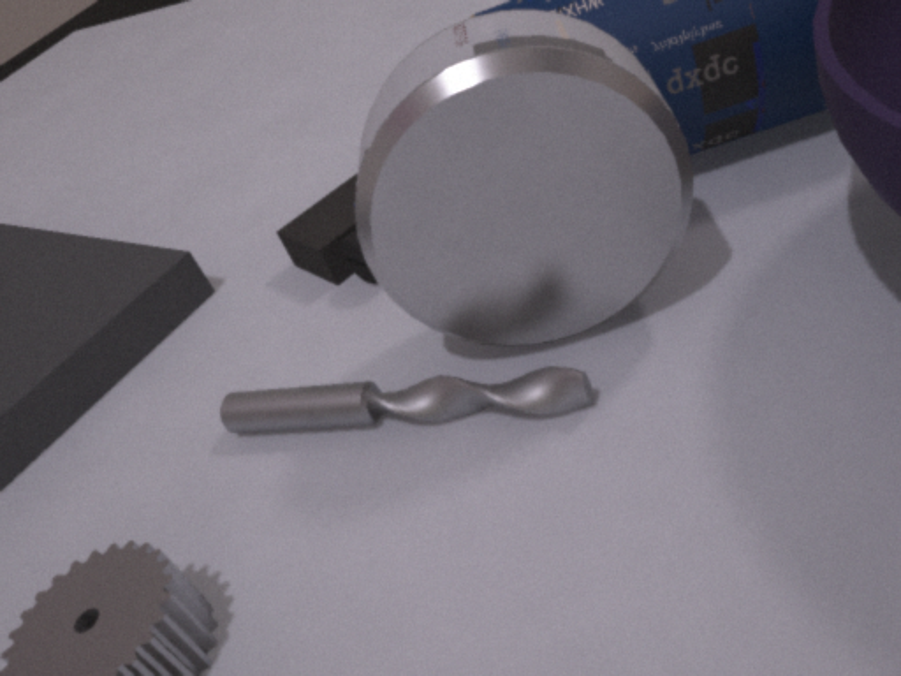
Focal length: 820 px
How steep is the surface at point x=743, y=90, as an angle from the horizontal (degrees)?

83°

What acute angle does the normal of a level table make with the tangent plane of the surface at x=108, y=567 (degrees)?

90°

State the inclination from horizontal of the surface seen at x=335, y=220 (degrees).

0°

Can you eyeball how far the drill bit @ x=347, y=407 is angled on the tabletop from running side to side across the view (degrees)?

14°

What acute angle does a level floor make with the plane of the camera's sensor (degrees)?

53°

